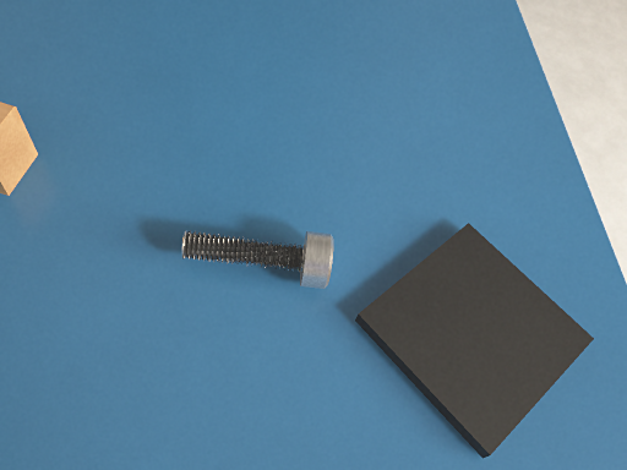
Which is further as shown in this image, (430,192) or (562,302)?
(430,192)

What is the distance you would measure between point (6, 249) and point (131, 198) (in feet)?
0.23

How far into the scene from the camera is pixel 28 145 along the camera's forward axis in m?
0.33

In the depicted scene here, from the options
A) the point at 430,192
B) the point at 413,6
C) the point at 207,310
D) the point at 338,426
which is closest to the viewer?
the point at 338,426

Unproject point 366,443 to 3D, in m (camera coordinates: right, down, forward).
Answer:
(0.026, 0.103, 0.280)

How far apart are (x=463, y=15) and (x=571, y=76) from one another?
4.004ft

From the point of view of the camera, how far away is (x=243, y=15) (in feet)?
1.38

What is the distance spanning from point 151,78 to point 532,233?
267mm

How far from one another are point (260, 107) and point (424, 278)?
0.16 meters

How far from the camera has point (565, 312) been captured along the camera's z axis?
0.32 m

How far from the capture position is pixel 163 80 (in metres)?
0.38

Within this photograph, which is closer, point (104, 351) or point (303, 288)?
point (104, 351)

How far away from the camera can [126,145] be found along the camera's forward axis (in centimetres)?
35.0

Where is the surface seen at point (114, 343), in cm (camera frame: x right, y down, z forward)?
(-10.1, 5.5, 28.8)

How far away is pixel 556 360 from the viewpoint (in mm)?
304

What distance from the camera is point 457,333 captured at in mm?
305

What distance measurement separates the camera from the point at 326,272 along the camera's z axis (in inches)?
11.64
